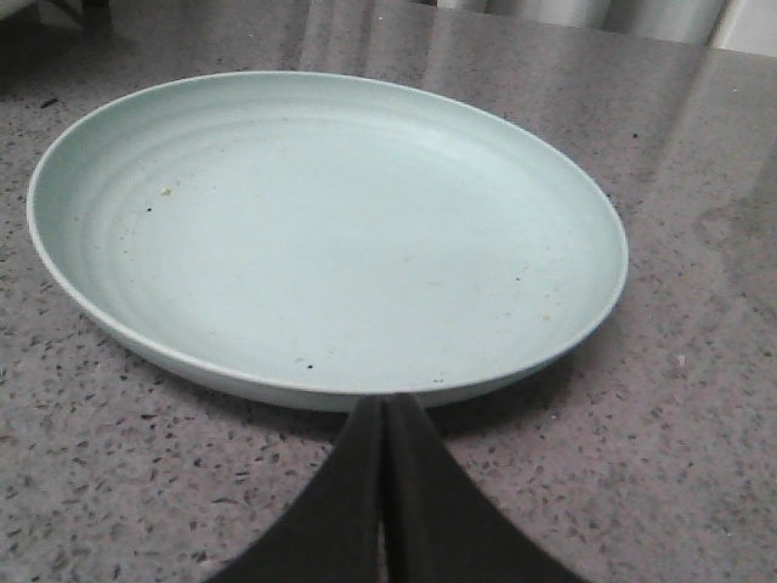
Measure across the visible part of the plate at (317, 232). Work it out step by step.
True size ≈ 18.4 cm
Edges: (27, 201), (625, 283)
Size in pixels = √((625 - 27)² + (283 - 201)²) = 604 px
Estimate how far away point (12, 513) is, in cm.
13.3
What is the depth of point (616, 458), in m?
0.169
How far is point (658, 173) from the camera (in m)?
0.323
